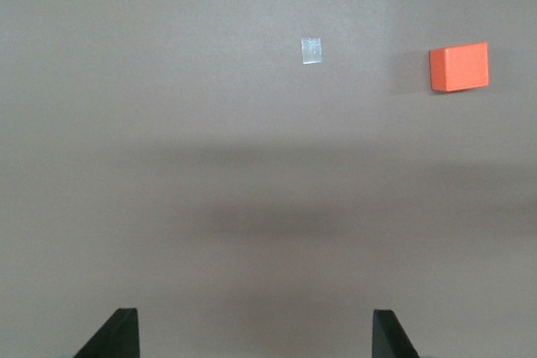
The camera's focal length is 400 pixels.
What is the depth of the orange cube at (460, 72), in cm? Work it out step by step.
Physical span ≈ 4.7 cm
Edges: (457, 46), (462, 88)
Span in the image = √((462 - 457)² + (88 - 46)²) = 42 px
Distance from the camera = focal length · physical span / span in the image = 400 · 4.7 / 42 = 44.8 cm
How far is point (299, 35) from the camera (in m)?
0.49
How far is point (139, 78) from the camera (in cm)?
50.1
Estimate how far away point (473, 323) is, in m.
0.58
